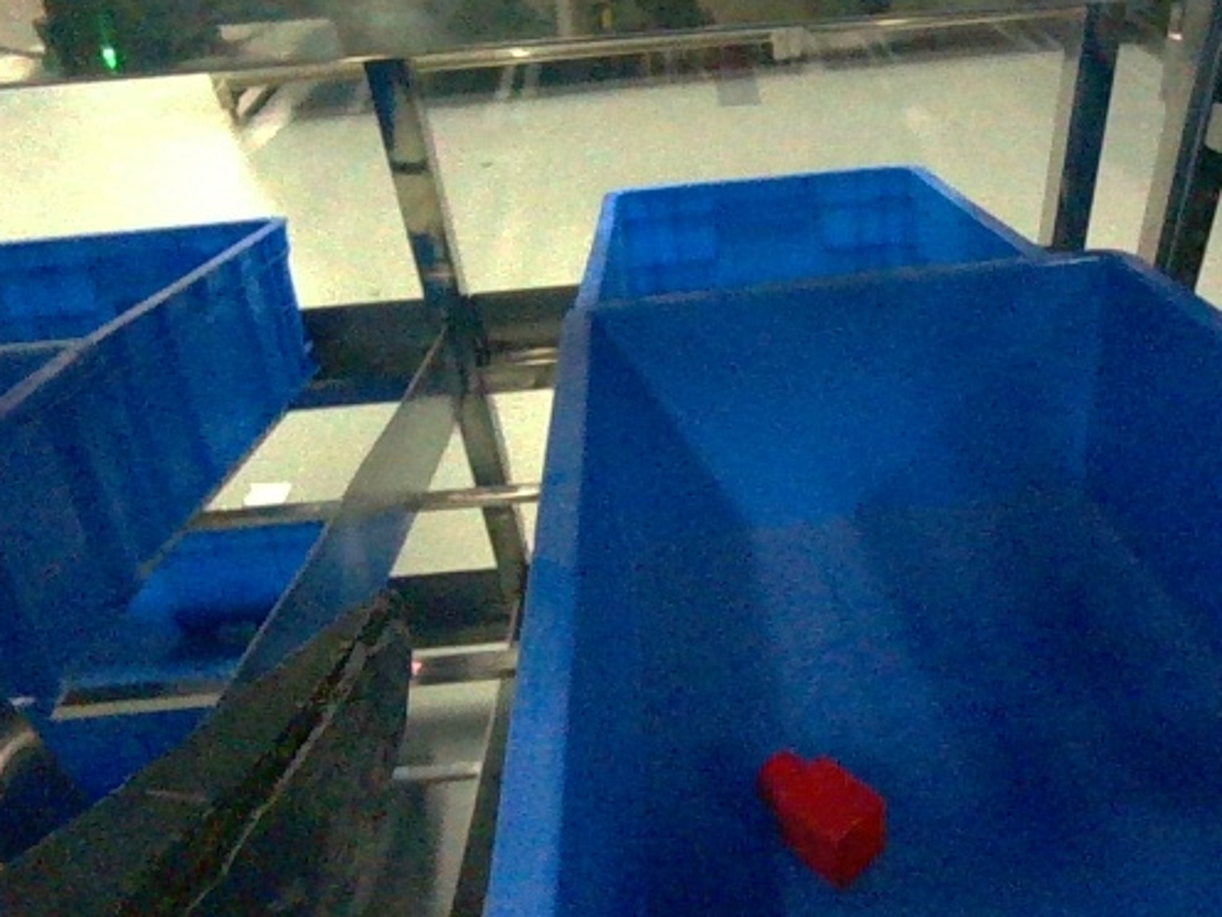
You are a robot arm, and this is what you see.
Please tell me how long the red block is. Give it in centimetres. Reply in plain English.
I'd guess 6.2cm.

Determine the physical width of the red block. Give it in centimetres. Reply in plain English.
4.1cm or so.

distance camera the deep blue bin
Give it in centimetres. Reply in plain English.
Depth: 63.4cm.

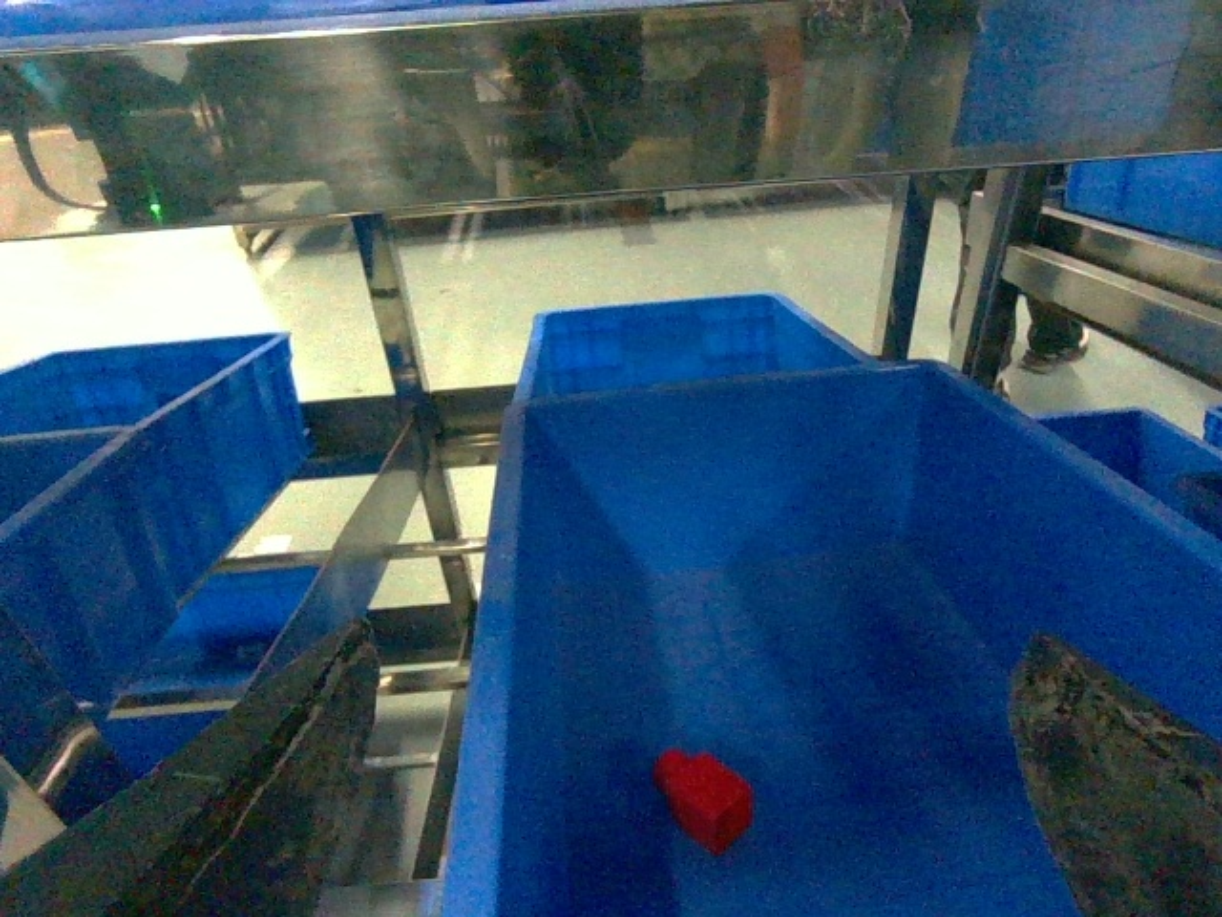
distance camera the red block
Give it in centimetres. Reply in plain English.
Depth: 41.2cm.

